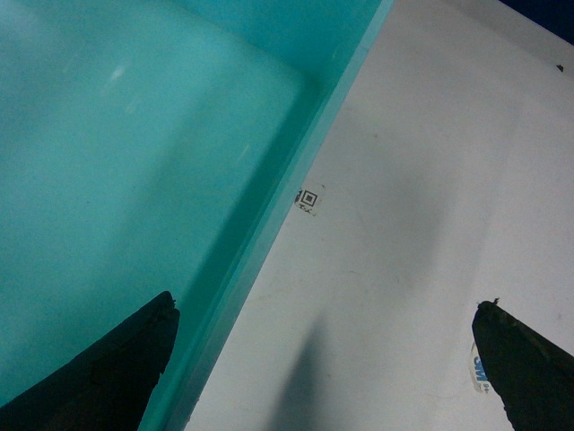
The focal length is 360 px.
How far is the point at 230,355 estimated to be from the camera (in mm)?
173

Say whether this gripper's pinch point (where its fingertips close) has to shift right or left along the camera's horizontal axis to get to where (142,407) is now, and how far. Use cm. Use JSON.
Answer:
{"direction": "left", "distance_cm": 4.4}

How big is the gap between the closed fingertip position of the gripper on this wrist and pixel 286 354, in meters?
0.09

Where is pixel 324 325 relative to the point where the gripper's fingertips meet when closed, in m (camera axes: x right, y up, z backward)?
(0.006, -0.031, -0.086)

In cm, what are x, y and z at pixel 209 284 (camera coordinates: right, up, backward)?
(-4.4, -3.2, -18.4)

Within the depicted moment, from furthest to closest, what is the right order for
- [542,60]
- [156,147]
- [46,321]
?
[542,60] → [156,147] → [46,321]

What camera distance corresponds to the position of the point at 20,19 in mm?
201

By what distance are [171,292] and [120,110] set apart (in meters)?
0.10

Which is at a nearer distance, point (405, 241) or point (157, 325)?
point (157, 325)

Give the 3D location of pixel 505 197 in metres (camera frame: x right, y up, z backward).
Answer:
(0.141, 0.017, -0.240)

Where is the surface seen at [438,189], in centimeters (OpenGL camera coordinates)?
(9.2, 2.2, -22.9)

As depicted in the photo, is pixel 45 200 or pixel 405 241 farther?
pixel 405 241

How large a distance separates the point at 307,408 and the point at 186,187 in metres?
0.13

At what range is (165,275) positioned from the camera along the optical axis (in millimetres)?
180

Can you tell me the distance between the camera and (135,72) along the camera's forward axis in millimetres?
207

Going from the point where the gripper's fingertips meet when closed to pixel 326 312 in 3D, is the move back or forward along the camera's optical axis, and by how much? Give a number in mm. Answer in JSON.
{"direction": "forward", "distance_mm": 88}

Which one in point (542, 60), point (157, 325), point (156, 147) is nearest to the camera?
point (157, 325)

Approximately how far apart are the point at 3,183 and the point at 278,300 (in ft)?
0.48

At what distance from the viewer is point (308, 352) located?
0.596 feet

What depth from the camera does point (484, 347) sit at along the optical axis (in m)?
0.10

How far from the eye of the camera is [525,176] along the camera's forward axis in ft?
0.82

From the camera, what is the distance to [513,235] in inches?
9.15

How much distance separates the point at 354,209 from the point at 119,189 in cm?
12.9

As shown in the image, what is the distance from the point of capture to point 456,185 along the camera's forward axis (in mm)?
233

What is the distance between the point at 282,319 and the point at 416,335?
0.248 ft

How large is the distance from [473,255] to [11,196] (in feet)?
0.83
